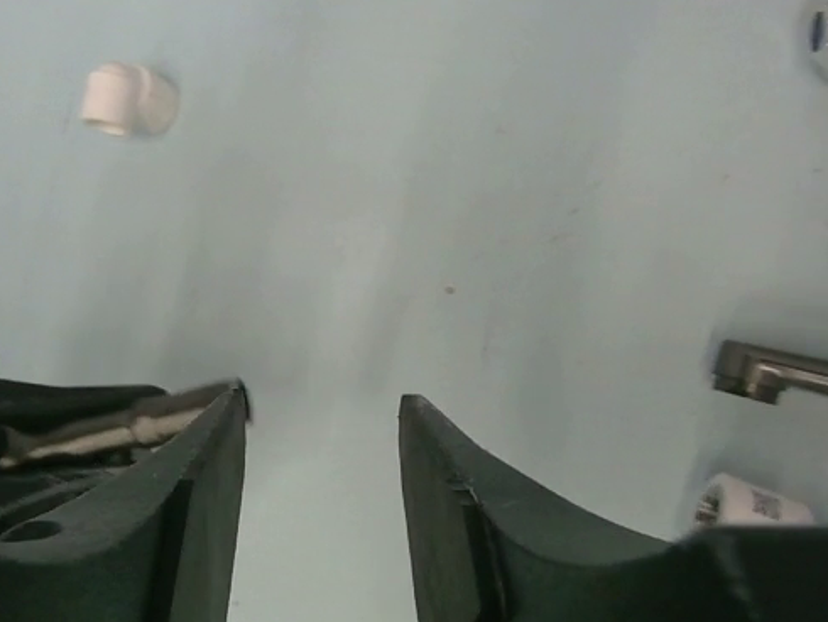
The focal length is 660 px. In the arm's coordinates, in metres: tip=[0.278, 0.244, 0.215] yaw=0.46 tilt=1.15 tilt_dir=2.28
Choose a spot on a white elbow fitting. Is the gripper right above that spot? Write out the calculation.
White elbow fitting: at (129, 100)
Where the gripper would land: (524, 439)
Error right in the picture ≈ -0.218 m
Error up in the picture ≈ 0.214 m
Picture right, in the arm's axes = (cos(yaw), sin(yaw)) = (cos(0.46), sin(0.46)) = (0.896, 0.444)
Picture up, in the arm's axes = (-sin(yaw), cos(yaw)) = (-0.444, 0.896)
Move = error right × picture right + error up × picture up = -0.218 × (0.896, 0.444) + 0.214 × (-0.444, 0.896) = (-0.290, 0.095) m
Goal = tip + move = (0.278, 0.244) + (-0.290, 0.095) = (-0.012, 0.339) m
Distance to move = √((-0.290)² + 0.095²) = 0.305 m
Lined up (within 0.02 m)? 0.305 ≥ 0.02, so no
